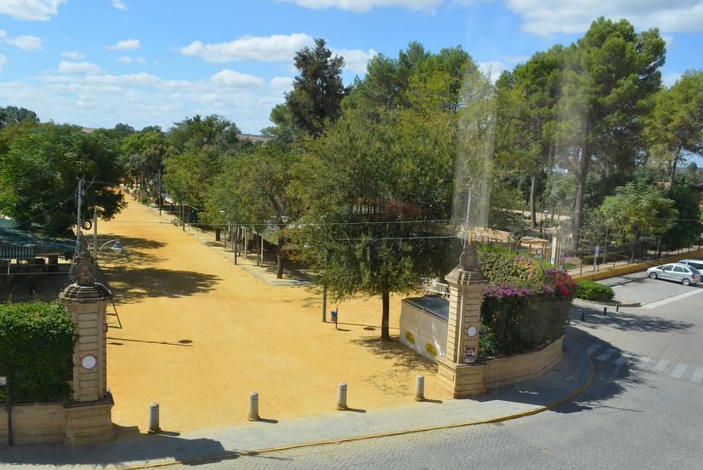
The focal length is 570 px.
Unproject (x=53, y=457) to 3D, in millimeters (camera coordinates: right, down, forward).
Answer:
(-5873, 4376, 10864)

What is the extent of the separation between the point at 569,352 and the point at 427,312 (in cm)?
560

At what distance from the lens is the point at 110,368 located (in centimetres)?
1655

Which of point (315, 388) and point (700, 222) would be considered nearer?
point (315, 388)

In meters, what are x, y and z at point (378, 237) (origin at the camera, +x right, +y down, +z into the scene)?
(0.90, 0.10, 18.76)

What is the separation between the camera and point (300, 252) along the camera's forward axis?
23.2m

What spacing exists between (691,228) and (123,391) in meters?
46.5

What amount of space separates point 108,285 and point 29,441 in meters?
18.1

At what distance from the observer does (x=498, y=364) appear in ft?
53.4

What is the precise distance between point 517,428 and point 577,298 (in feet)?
61.0

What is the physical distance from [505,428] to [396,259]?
6.71 m

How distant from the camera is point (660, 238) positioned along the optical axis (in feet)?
146

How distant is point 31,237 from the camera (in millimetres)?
26996

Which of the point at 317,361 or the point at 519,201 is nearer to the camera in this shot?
the point at 317,361

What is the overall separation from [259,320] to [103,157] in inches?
569

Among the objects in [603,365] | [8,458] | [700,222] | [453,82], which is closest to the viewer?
[8,458]

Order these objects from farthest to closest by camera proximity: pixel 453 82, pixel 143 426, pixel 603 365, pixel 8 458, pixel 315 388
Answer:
1. pixel 453 82
2. pixel 603 365
3. pixel 315 388
4. pixel 143 426
5. pixel 8 458

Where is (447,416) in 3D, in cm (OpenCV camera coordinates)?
(239, 452, 1405)

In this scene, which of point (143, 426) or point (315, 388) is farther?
point (315, 388)

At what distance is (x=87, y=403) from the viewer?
11.4m

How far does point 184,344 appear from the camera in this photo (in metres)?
19.7

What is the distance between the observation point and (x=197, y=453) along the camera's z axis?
37.3 feet

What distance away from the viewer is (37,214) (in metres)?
28.8
